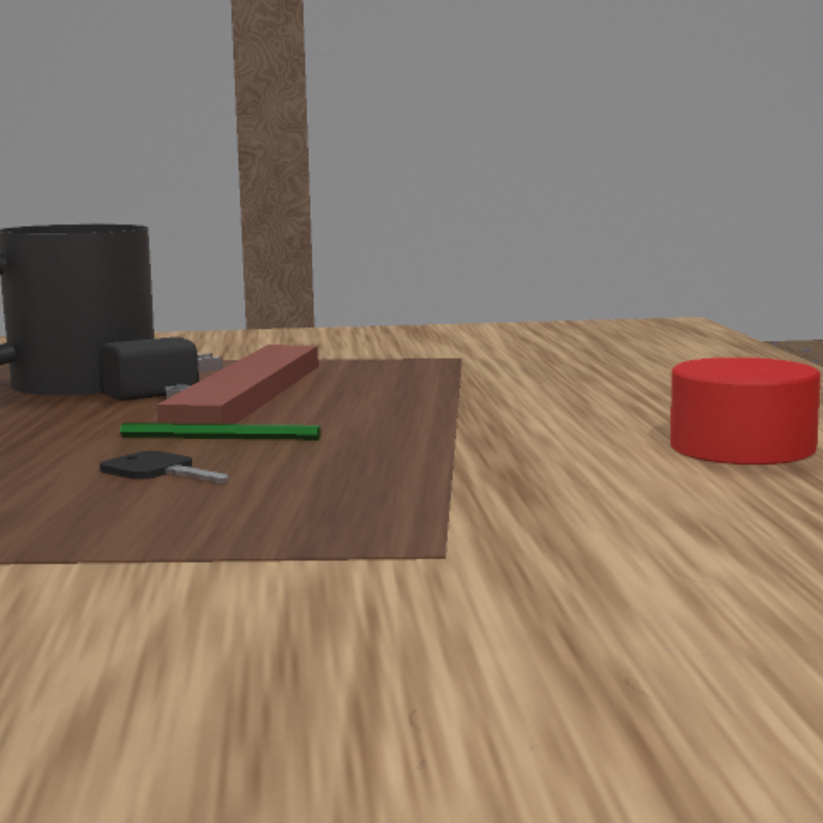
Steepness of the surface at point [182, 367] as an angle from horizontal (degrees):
90
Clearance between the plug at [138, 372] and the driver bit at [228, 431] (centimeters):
7.2
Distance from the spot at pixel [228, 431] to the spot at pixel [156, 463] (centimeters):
5.5
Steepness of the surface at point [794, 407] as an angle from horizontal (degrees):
90
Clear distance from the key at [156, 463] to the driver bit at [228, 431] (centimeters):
3.2
